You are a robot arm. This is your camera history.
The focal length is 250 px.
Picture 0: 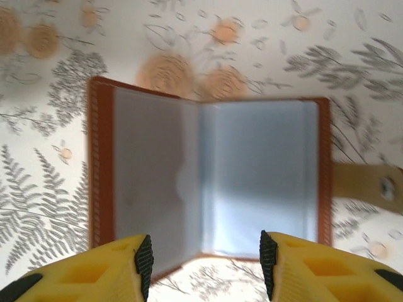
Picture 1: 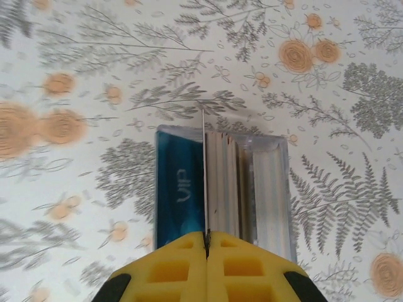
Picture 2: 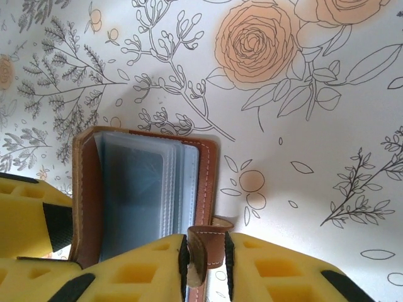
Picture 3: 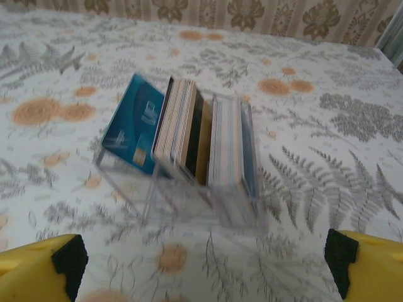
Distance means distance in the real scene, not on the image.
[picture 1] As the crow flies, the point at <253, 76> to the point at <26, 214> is 233mm.
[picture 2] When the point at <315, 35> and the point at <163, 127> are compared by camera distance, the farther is the point at <163, 127>.
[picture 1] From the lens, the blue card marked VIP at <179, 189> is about 156mm away.
